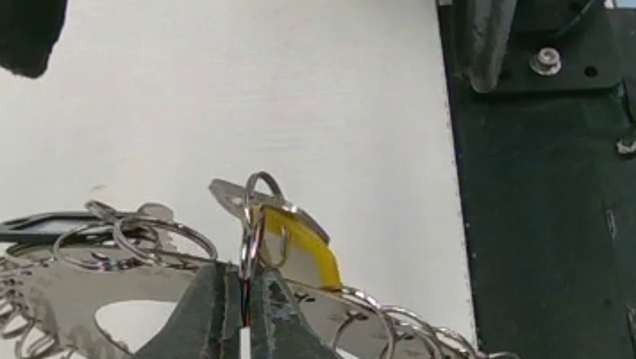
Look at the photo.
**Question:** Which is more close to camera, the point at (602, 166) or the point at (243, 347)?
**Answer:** Looks like the point at (243, 347).

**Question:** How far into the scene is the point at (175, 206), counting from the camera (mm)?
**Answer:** I'd say 351 mm.

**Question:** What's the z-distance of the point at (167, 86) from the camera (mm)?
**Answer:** I'd estimate 385 mm.

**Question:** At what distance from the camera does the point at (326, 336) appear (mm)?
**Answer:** The depth is 155 mm.

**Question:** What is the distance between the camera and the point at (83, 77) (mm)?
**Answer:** Its depth is about 390 mm.

